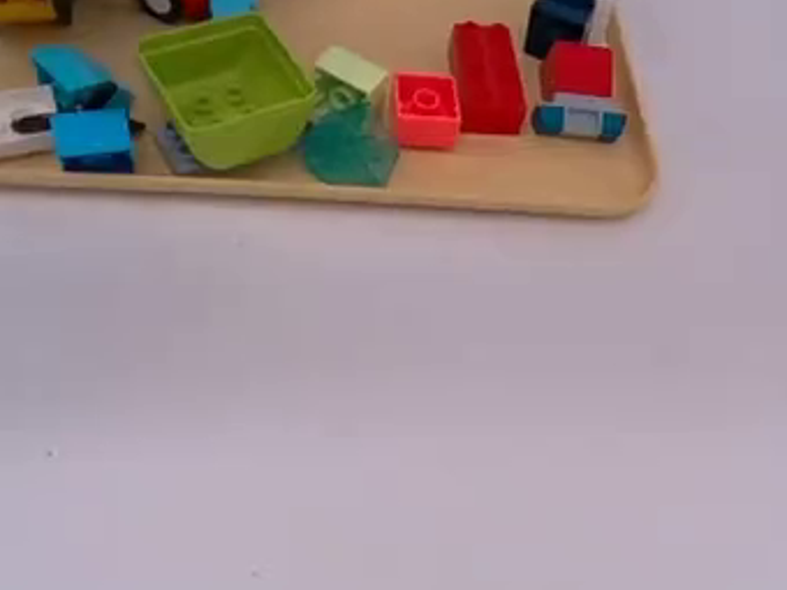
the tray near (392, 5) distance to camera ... 52 cm
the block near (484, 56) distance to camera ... 48 cm
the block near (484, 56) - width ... 3 cm
